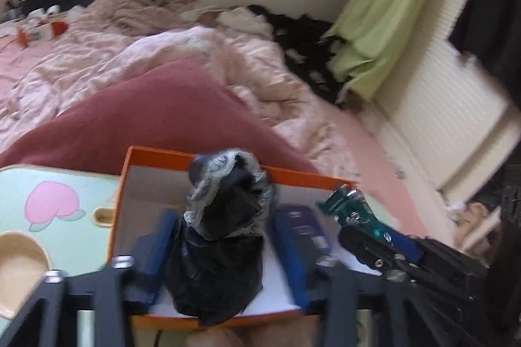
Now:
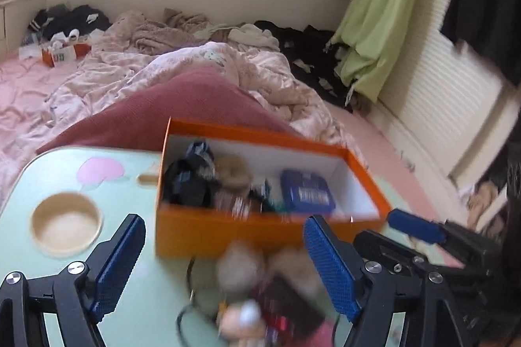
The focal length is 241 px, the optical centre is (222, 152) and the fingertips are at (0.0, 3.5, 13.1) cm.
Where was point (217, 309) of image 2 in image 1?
out of view
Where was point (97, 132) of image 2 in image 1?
[51, 146]
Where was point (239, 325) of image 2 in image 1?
out of view
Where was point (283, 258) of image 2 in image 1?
[267, 334]
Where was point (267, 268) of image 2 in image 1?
out of view
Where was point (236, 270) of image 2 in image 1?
out of view
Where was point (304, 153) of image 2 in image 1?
[298, 185]
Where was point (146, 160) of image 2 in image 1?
[105, 188]
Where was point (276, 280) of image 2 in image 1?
out of view
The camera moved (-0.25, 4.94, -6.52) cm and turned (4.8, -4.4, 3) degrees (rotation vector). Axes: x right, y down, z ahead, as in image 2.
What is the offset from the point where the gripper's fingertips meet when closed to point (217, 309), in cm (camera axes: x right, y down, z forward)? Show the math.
Same point in image 1: out of view, so can't triangulate
Estimated depth ≈ 16.2 cm
Right of the camera ≈ -0.3 cm
Down from the camera ≈ 12.4 cm
From the fingertips = (right, down, depth) - fingertips = (-0.3, 12.4, 16.2) - (0.0, 3.5, 13.1) = (-0.3, 8.9, 3.1) cm
Is that point where the fingertips would close? no
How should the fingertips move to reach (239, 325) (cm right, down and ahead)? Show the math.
Same point in image 1: out of view, so can't triangulate
Estimated depth ≈ 13.0 cm
Right of the camera ≈ 1.1 cm
Down from the camera ≈ 11.5 cm
From the fingertips = (right, down, depth) - fingertips = (1.1, 11.5, 13.0) - (0.0, 3.5, 13.1) = (1.1, 8.0, -0.1) cm
Is that point where the fingertips would close? no
